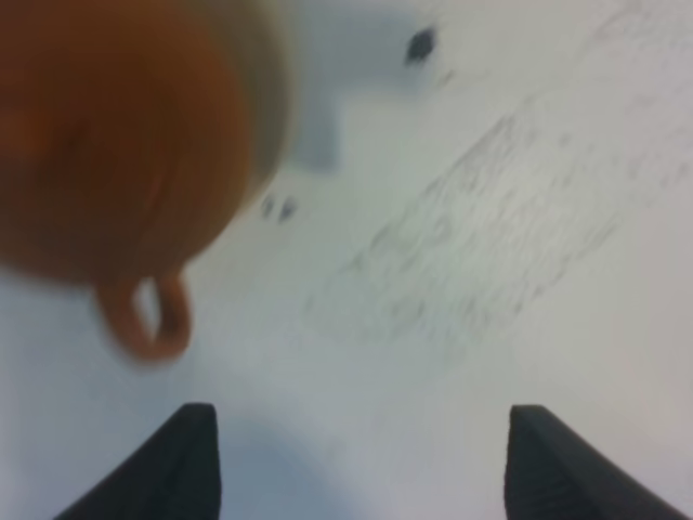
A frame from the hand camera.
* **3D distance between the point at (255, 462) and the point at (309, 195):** 3.9 inches
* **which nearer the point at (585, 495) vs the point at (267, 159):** the point at (585, 495)
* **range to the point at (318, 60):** 7.6 inches
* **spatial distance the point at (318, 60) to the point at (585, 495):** 5.6 inches
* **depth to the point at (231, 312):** 8.5 inches
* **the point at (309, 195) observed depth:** 8.0 inches
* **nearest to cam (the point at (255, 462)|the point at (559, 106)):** the point at (559, 106)
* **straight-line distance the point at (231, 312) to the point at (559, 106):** 4.8 inches
